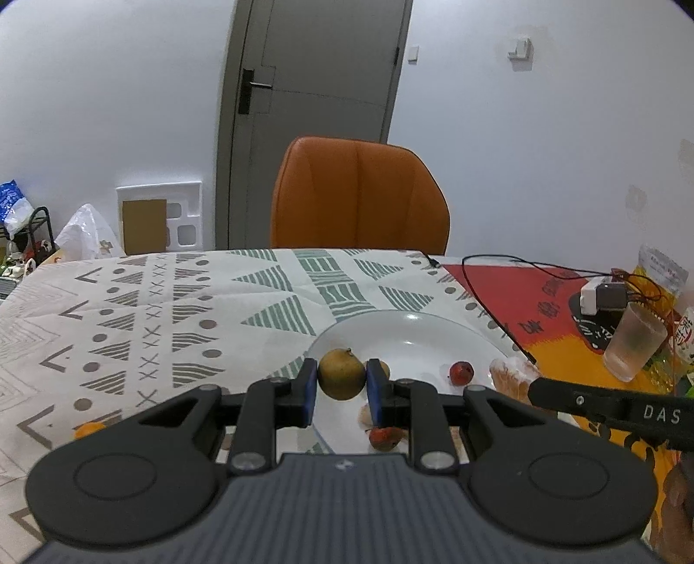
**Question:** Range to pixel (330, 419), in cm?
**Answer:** Approx. 22.1cm

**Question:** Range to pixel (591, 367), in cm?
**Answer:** Approx. 36.1cm

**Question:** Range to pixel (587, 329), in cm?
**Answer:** Approx. 44.8cm

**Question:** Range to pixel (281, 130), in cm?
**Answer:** Approx. 143.1cm

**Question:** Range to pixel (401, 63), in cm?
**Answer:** Approx. 139.9cm

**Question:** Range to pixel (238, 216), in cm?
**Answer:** Approx. 158.8cm

